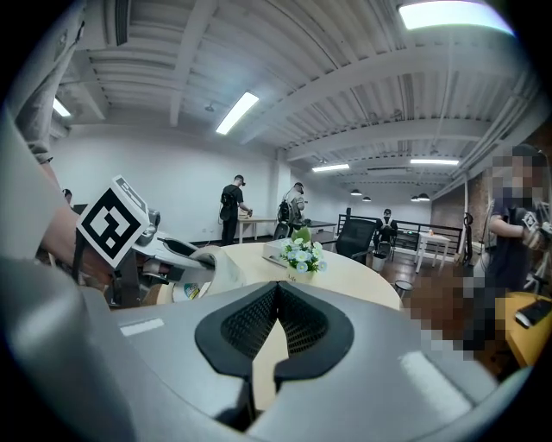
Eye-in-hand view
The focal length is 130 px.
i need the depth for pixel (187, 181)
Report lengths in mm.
2563 mm

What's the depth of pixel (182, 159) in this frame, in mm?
2391 mm

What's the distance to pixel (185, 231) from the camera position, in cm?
268.5 cm

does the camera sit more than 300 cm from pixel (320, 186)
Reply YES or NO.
YES

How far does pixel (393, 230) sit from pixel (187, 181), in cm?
495.5 cm

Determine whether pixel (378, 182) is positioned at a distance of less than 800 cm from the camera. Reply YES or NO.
YES

